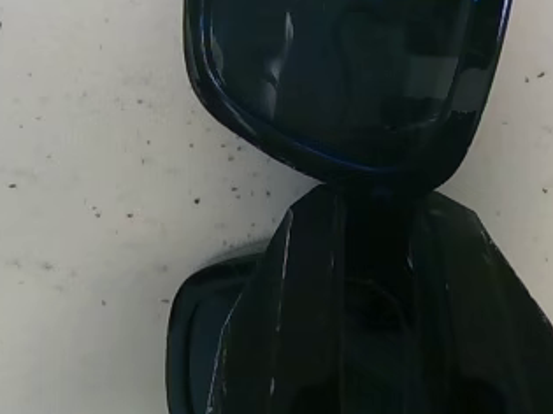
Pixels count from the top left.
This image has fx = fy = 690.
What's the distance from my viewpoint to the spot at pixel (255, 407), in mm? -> approximately 80 mm
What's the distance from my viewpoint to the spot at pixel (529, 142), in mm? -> approximately 138 mm
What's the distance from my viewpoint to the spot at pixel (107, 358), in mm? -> approximately 147 mm
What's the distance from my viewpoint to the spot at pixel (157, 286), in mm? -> approximately 142 mm
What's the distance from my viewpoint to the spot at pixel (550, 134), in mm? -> approximately 138 mm
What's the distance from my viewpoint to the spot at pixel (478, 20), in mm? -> approximately 106 mm
